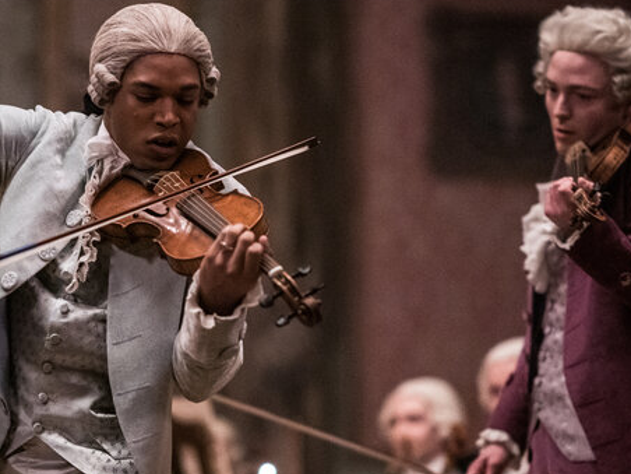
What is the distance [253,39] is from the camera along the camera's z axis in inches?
572

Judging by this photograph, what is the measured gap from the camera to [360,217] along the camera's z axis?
1484cm

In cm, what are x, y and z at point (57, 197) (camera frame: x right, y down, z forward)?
(-43, -6, 523)

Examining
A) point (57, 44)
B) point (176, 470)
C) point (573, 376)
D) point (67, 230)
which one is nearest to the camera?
point (67, 230)

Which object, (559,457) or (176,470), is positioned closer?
(559,457)

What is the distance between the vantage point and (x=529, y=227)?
648cm

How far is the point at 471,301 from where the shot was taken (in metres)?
15.1

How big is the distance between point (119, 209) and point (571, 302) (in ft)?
4.22

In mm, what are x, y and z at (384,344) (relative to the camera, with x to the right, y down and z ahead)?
(322, 501, 14795)

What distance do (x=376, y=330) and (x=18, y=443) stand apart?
9785mm

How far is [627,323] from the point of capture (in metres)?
5.81

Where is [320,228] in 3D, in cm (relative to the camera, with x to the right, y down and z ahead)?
(2, -4, 1468)

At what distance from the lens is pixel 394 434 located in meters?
10.8

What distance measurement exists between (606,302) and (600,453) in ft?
0.92

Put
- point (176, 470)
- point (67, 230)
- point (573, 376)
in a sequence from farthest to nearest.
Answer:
point (176, 470), point (573, 376), point (67, 230)

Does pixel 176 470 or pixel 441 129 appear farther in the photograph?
pixel 441 129

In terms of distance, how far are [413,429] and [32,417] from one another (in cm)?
574

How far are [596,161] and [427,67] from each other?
9.12m

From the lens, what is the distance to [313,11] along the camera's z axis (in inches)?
581

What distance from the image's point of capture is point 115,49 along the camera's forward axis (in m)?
5.19

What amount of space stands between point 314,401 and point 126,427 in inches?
374

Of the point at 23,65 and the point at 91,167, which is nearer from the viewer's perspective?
the point at 91,167

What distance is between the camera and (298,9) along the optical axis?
48.2 ft
